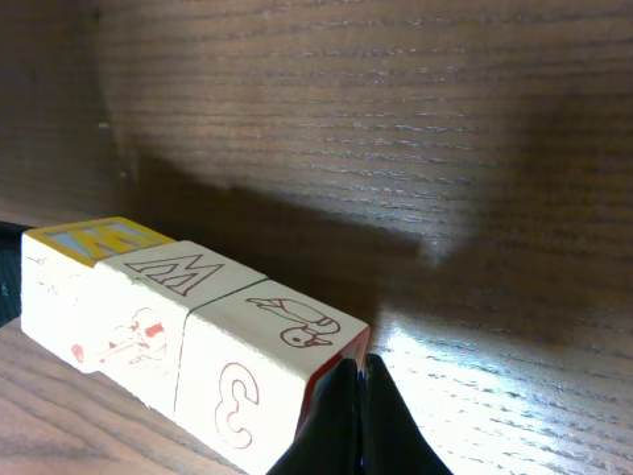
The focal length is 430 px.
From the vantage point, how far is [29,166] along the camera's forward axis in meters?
0.169

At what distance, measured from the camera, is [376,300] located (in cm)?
11.5

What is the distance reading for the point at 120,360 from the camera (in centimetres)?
10.3

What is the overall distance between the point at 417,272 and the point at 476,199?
0.024 m

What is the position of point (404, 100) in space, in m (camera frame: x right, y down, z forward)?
(0.022, -0.034, 0.104)

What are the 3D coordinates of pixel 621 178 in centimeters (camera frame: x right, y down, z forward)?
(6.5, -1.3, 8.6)

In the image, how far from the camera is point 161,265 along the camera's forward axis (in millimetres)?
109

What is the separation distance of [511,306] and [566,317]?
12 millimetres

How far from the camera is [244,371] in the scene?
0.085m

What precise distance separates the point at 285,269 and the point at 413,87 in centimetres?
6.1

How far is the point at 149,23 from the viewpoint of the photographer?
0.442ft

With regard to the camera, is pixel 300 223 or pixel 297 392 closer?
pixel 297 392

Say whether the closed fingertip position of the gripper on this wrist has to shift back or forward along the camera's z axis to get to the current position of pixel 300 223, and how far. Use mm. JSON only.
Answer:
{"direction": "forward", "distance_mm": 27}

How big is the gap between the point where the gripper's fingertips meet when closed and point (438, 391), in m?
0.030

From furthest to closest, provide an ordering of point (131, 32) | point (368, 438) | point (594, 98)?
point (131, 32) > point (594, 98) > point (368, 438)

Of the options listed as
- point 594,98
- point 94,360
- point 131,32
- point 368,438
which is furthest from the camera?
point 131,32

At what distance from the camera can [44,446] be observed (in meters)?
0.194

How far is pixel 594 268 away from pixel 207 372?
8.7 cm

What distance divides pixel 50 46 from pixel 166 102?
0.182 feet

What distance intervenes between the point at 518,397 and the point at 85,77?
16.6 cm

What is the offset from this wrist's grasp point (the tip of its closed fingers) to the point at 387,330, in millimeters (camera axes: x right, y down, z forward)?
(12, -9, 20)

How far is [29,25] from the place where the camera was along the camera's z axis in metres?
0.158

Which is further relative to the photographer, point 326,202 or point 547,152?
point 326,202

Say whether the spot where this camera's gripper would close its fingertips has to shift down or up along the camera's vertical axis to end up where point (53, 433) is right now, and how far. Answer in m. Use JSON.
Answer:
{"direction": "down", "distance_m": 0.049}

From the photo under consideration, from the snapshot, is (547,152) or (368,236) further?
(368,236)

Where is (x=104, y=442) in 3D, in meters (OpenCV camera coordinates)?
(-0.083, 0.081, 0.175)

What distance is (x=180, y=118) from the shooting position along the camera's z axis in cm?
13.5
